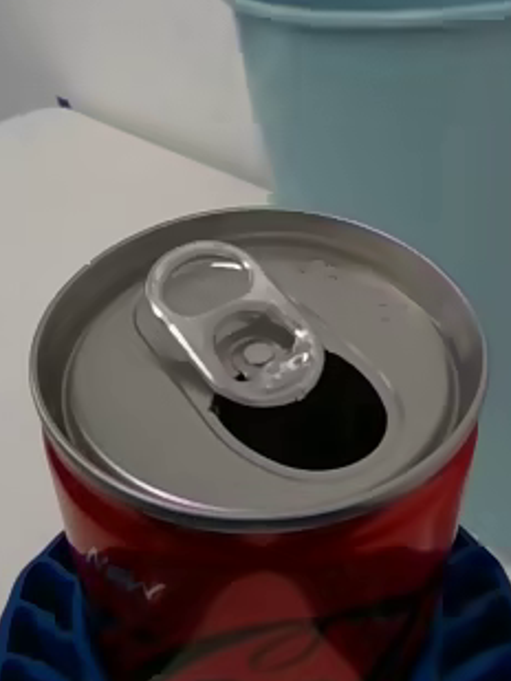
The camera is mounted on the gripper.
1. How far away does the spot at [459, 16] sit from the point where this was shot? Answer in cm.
~20.9 cm
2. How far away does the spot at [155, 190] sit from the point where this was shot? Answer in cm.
~66.6 cm
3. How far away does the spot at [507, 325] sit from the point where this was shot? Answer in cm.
~27.4 cm
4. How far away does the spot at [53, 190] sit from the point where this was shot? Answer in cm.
~69.7 cm
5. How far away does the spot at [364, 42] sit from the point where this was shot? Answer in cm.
~22.2 cm
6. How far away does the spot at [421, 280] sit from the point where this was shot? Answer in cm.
~12.1 cm
